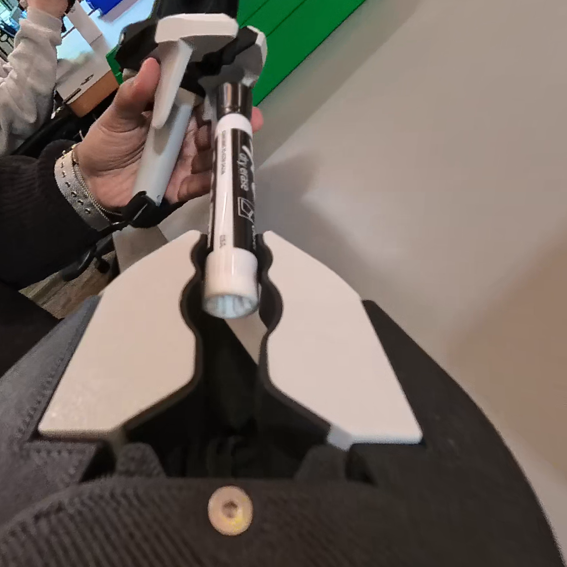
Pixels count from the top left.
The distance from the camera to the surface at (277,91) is 39.1 centimeters.
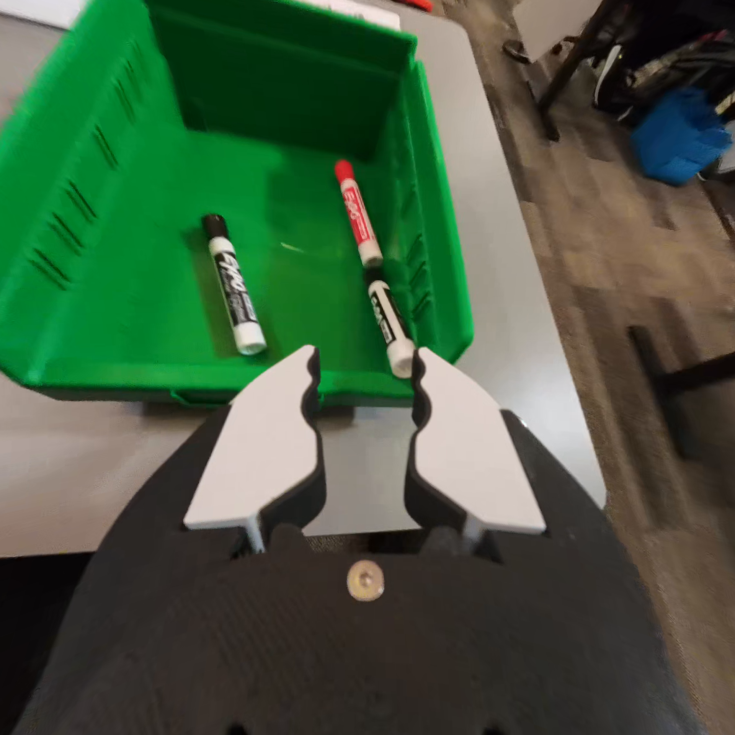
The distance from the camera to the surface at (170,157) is 26.5 centimeters.
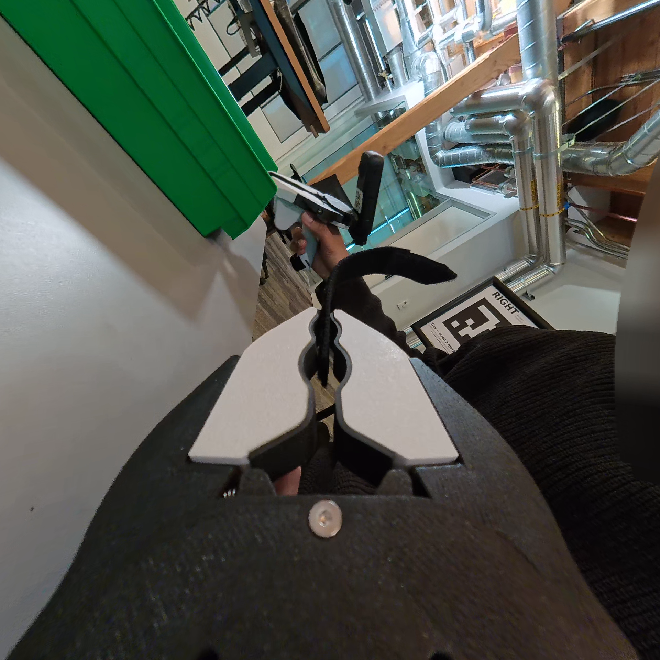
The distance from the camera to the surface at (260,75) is 135.6 centimeters.
